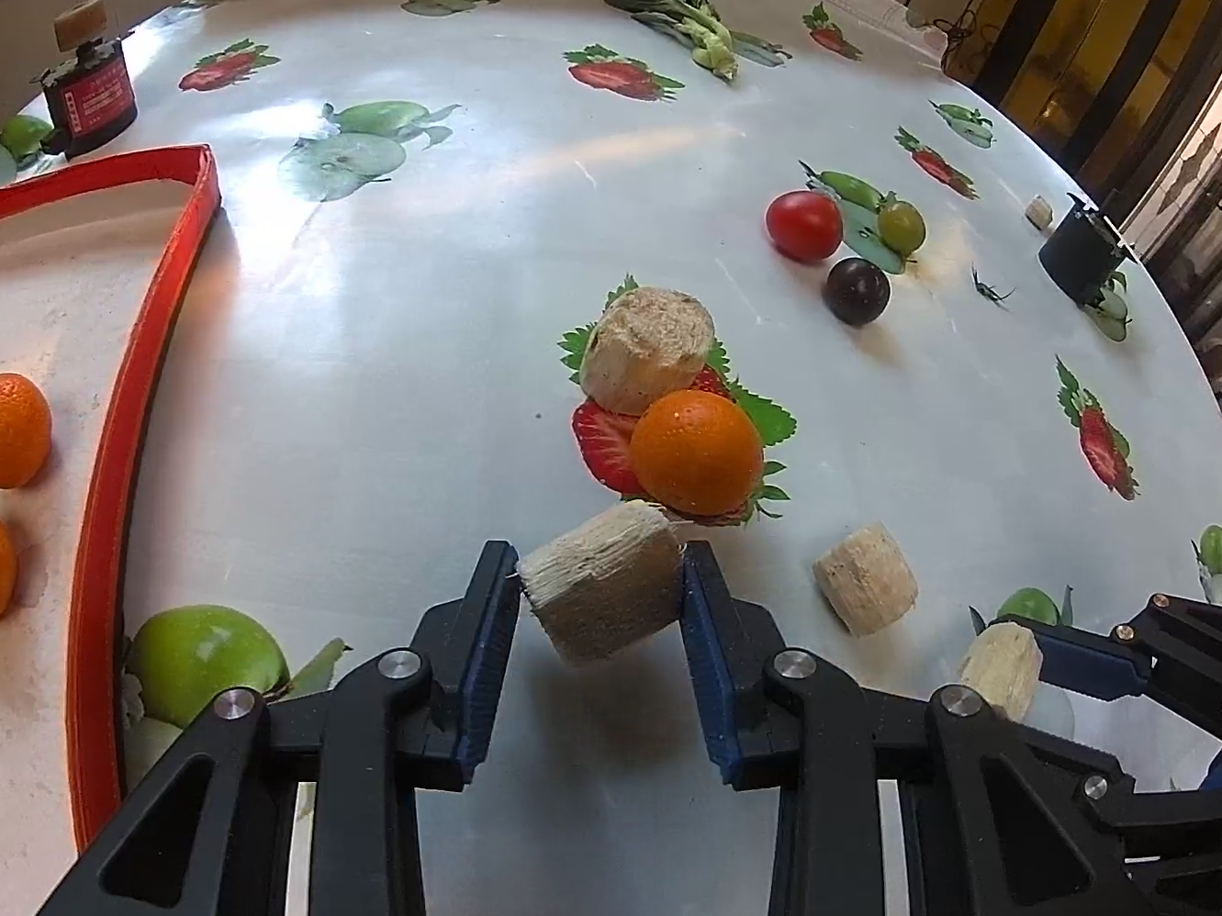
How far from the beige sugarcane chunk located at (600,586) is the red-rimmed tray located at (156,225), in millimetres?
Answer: Straight line: 230 millimetres.
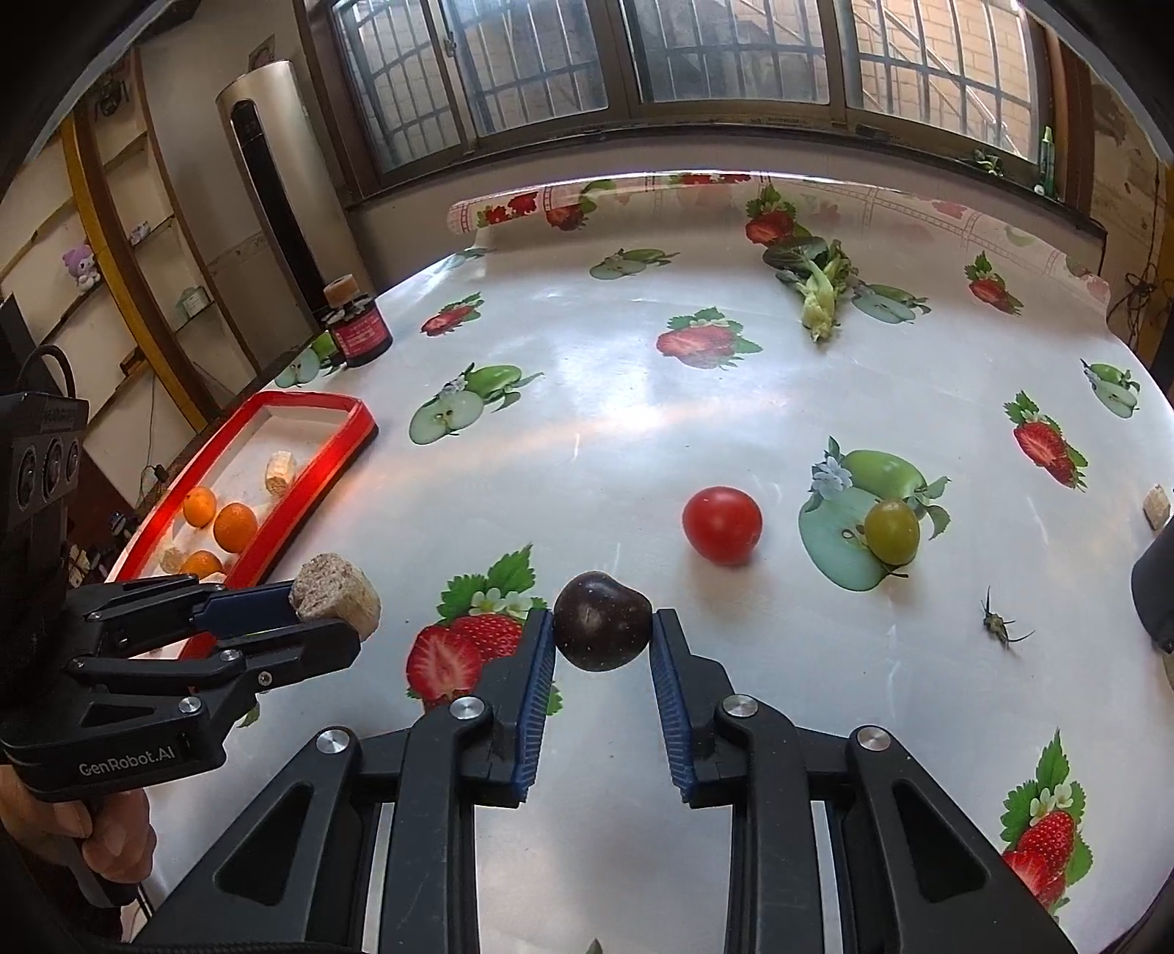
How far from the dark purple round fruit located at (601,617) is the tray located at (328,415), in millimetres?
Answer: Straight line: 321 millimetres.
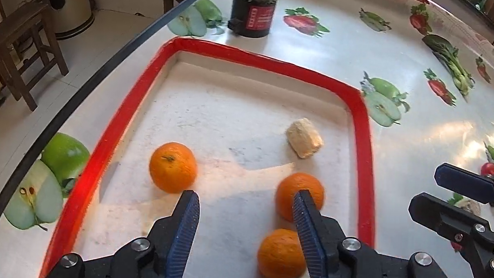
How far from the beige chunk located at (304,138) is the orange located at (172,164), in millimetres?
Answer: Straight line: 104 millimetres.
